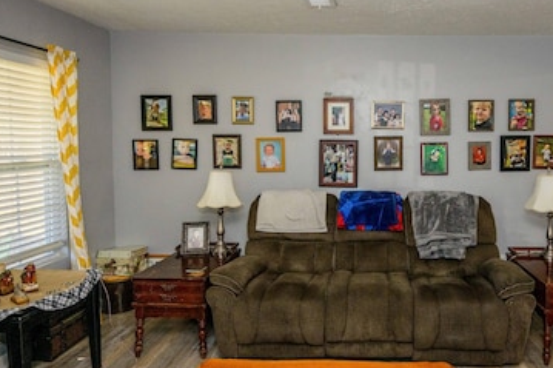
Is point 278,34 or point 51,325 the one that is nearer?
point 51,325

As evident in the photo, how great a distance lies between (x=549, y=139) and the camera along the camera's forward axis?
329 cm

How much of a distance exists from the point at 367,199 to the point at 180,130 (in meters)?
1.82

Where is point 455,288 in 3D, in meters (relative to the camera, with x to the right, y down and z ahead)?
(1.23, 0.72, 2.67)

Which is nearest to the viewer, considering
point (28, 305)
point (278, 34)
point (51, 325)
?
point (28, 305)

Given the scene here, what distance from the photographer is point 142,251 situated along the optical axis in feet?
13.3

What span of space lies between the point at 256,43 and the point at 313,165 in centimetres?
120

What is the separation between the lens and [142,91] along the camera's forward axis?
4.01m

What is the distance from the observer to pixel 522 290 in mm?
2395

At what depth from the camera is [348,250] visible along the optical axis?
130 inches

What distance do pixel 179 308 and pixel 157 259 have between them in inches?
44.9

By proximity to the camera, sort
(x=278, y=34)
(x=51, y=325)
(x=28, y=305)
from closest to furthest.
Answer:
(x=28, y=305)
(x=51, y=325)
(x=278, y=34)

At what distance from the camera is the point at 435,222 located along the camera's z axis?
3.10m

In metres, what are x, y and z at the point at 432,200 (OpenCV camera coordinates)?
(1.27, 0.14, 3.17)

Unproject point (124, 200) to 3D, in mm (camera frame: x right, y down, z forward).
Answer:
(-1339, 142, 4164)

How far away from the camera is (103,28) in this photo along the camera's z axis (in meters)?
3.93

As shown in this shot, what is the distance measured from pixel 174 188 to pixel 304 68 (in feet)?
5.31

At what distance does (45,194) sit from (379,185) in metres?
2.62

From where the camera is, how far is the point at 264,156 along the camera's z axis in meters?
3.83

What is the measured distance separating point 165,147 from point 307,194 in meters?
1.42

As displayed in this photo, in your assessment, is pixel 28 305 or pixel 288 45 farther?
pixel 288 45

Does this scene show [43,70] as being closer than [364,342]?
No

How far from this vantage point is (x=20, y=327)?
2362 millimetres
